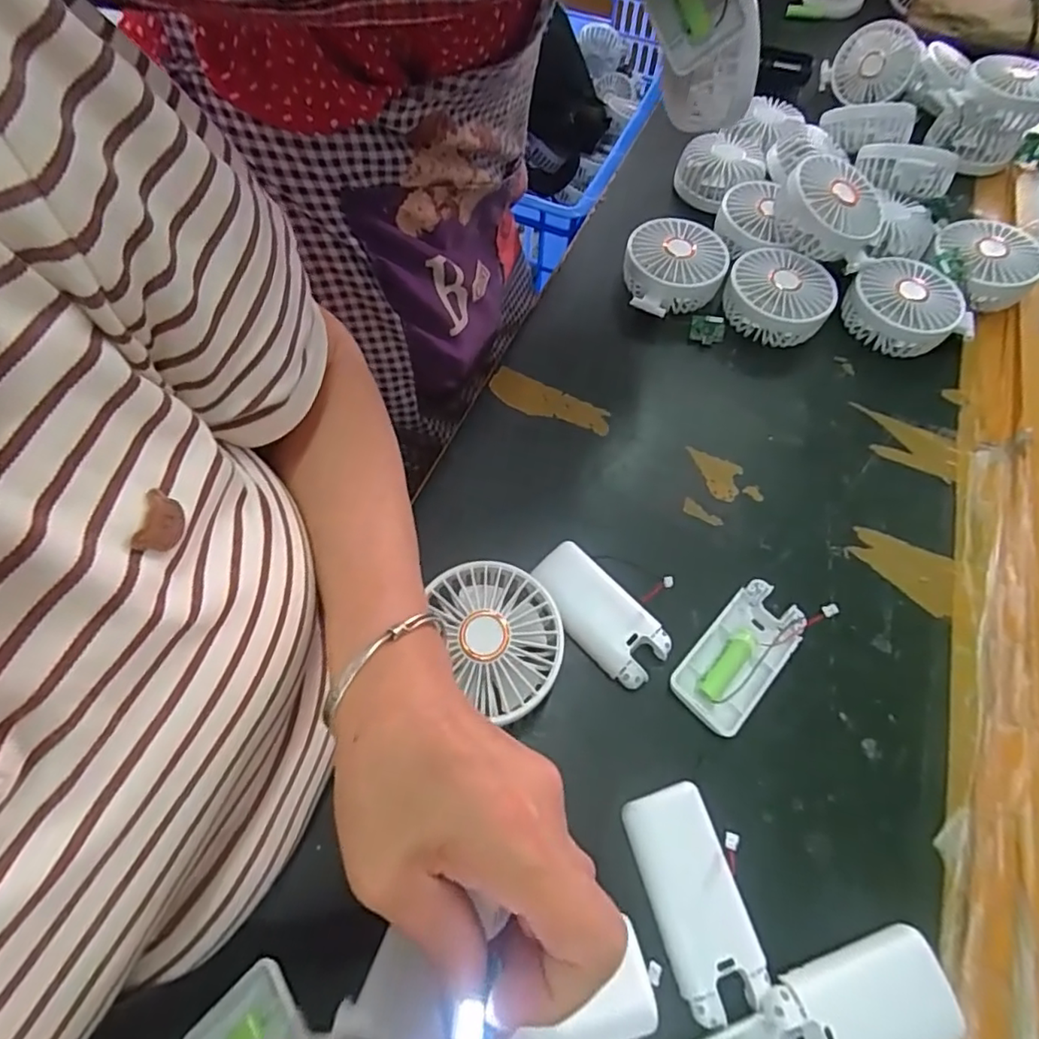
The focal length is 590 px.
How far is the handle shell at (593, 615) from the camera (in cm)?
37.3
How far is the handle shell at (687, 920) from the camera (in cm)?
30.0
